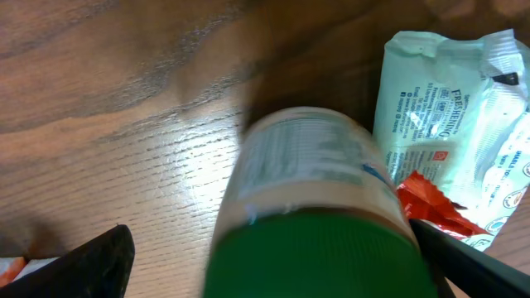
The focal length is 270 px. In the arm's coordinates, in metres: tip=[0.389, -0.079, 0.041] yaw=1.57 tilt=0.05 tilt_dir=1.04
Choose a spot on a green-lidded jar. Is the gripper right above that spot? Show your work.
Green-lidded jar: at (319, 199)
Spot straight below the gripper: (259, 170)
Gap right in the picture ≈ 0.015 m
Gap up in the picture ≈ 0.029 m (as if seen from straight overhead; perspective puts the point's pixel below the landing spot)
Picture right, in the arm's axes = (cos(yaw), sin(yaw)) = (cos(1.57), sin(1.57)) = (0.001, 1.000)
Picture up, in the arm's axes = (-sin(yaw), cos(yaw)) = (-1.000, 0.001)
Move = gap right × picture right + gap up × picture up = 0.015 × (0.001, 1.000) + 0.029 × (-1.000, 0.001) = (-0.029, 0.015) m
Goal = tip + move = (0.389, -0.079) + (-0.029, 0.015) = (0.360, -0.064) m
Length of the move = √((-0.029)² + 0.015²) = 0.033 m
Lined up (within 0.02 m)? 0.033 ≥ 0.02, so no
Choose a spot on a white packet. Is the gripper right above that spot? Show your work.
White packet: at (431, 91)
Spot straight below the gripper: (259, 170)
Gap right in the picture ≈ 0.065 m
Gap up in the picture ≈ 0.048 m
Picture right, in the arm's axes = (cos(yaw), sin(yaw)) = (cos(1.57), sin(1.57)) = (0.001, 1.000)
Picture up, in the arm's axes = (-sin(yaw), cos(yaw)) = (-1.000, 0.001)
Move = gap right × picture right + gap up × picture up = 0.065 × (0.001, 1.000) + 0.048 × (-1.000, 0.001) = (-0.048, 0.065) m
Goal = tip + move = (0.389, -0.079) + (-0.048, 0.065) = (0.341, -0.014) m
Length of the move = √((-0.048)² + 0.065²) = 0.081 m
Lined up (within 0.02 m)? 0.081 ≥ 0.02, so no
